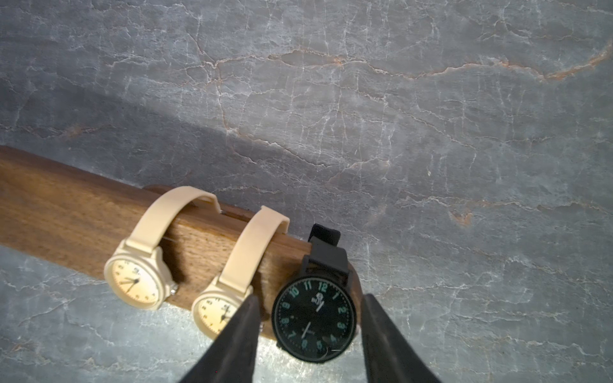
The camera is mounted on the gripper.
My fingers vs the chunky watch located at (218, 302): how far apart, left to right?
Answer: Roughly 4.3 cm left.
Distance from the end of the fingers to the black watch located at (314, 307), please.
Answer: Close to 0.9 cm.
